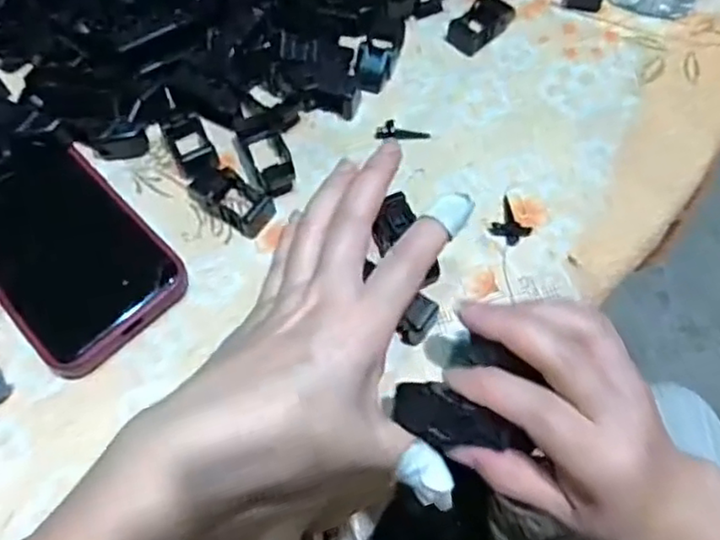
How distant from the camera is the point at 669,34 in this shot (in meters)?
0.419

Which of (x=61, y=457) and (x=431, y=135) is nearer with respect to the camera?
(x=61, y=457)

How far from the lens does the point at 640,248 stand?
1.144ft

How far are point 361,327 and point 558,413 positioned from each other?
0.086m

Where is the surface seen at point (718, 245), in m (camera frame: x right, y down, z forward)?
(0.712, -0.050, 1.288)

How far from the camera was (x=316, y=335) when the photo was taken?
0.248 meters

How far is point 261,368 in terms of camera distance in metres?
0.242

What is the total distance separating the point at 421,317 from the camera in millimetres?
309

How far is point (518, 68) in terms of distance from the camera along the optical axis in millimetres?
405

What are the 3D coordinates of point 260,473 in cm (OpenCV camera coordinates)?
(-3.5, 7.0, 23.1)

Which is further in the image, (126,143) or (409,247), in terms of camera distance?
(126,143)

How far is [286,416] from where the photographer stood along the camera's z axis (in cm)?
23.4

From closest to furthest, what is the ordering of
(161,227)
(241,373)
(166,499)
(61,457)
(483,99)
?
(166,499), (241,373), (61,457), (161,227), (483,99)

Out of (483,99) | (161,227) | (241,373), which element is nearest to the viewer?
(241,373)

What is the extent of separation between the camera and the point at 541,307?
0.282 m

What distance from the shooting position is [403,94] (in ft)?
1.288

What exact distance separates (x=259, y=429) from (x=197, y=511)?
0.033m

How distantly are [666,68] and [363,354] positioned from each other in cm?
29.3

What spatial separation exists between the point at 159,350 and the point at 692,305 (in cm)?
115.2

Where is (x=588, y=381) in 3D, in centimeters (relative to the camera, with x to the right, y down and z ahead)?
(9.2, 4.4, 26.4)

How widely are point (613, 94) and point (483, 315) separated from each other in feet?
0.673

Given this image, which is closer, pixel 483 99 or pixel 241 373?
pixel 241 373

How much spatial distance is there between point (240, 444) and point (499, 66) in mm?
289
